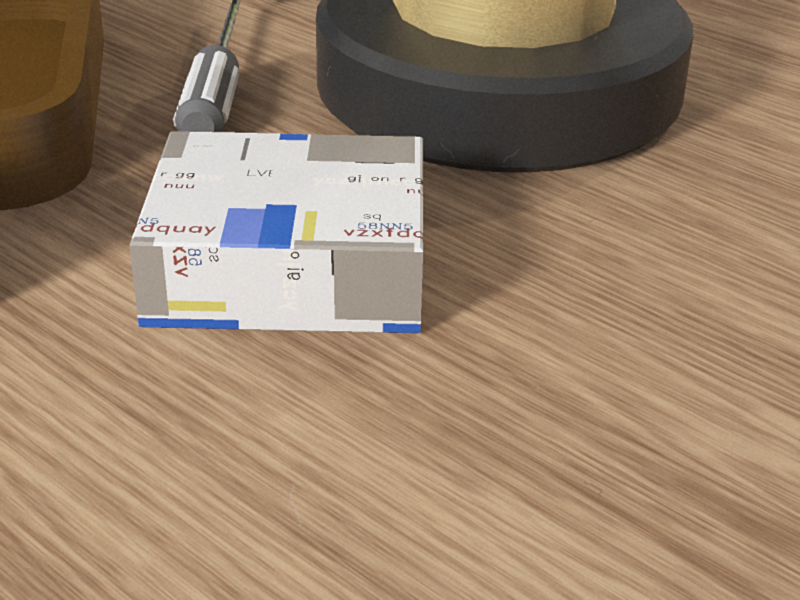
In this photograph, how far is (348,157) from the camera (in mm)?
389

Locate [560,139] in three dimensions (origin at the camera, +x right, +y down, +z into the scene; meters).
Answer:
(0.054, -0.054, 0.433)

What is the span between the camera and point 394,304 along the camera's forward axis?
0.355 metres

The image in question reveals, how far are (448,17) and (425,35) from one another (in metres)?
0.011

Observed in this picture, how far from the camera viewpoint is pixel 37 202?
41.8 centimetres

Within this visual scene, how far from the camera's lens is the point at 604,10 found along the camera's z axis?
1.494ft

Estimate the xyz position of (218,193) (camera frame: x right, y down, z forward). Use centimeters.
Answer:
(-5.2, -3.0, 36.9)

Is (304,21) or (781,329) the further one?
(304,21)

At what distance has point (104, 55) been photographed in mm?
519

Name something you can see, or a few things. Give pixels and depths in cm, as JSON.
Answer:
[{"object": "box", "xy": [282, 234], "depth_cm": 35.1}]

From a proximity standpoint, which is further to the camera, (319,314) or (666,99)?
(666,99)

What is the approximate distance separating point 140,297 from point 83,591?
0.099 m

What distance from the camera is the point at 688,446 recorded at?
0.323 meters

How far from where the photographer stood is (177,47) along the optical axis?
1.730 ft

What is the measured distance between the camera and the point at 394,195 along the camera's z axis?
0.370 metres

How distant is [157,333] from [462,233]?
0.342ft

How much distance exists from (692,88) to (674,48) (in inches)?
2.22

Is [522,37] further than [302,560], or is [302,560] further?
[522,37]
